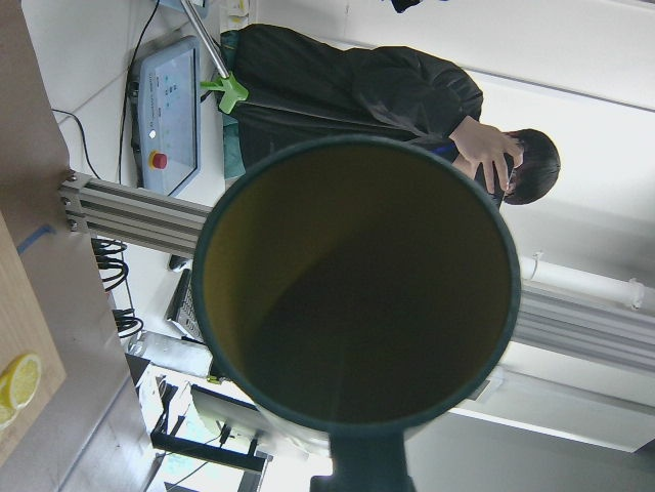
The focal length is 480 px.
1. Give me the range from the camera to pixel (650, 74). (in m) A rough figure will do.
Looking through the camera, pixel (650, 74) is about 2.09 m away.
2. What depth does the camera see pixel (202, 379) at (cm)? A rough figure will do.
Pixel (202, 379) appears at a camera distance of 104 cm.
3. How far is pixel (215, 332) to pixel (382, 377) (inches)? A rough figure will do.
The real-world distance between pixel (215, 332) and pixel (382, 377) is approximately 3 in.
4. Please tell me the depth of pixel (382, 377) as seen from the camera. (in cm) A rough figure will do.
From the lens, pixel (382, 377) is about 17 cm away.
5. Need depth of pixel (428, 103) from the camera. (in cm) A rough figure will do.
Pixel (428, 103) is at a depth of 95 cm.
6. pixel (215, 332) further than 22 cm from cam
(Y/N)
N
